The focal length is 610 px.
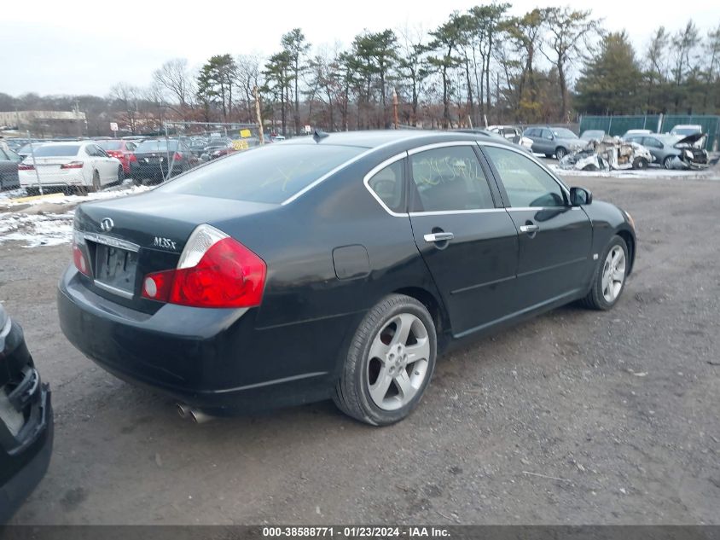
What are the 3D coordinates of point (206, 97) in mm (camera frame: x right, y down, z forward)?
(-11150, -12477, 44384)

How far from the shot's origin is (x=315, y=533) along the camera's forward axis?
260 cm

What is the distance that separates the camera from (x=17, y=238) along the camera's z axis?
9.01 meters

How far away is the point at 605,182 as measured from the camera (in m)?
18.8

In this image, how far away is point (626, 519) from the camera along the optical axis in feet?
8.77

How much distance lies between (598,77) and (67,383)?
5720cm

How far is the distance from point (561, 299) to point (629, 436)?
1.58 m

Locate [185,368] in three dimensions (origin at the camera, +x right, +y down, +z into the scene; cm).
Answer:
(-77, 44, 272)

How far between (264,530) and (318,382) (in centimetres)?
74

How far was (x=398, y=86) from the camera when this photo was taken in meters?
42.6

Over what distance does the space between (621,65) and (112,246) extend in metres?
58.2

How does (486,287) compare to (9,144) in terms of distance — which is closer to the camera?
(486,287)

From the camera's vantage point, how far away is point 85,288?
329cm

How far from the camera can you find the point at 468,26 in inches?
1939

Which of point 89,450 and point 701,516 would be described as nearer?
point 701,516

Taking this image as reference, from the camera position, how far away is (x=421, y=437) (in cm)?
334

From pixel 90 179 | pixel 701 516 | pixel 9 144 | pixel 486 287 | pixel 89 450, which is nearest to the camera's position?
pixel 701 516

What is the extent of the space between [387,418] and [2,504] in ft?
6.13

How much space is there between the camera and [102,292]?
3.15 m

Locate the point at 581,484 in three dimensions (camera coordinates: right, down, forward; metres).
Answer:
(1.05, 1.02, 2.92)

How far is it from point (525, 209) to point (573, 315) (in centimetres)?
151

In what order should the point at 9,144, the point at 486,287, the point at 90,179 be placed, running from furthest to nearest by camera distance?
the point at 9,144 → the point at 90,179 → the point at 486,287

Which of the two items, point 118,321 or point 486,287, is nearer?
point 118,321
